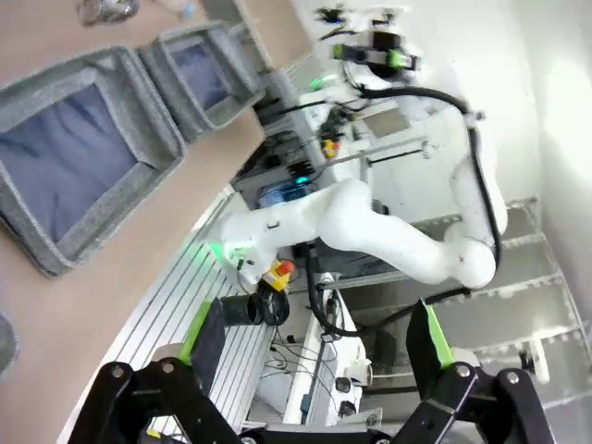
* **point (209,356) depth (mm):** 120
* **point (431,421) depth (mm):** 71
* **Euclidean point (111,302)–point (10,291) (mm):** 181
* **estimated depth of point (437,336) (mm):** 110
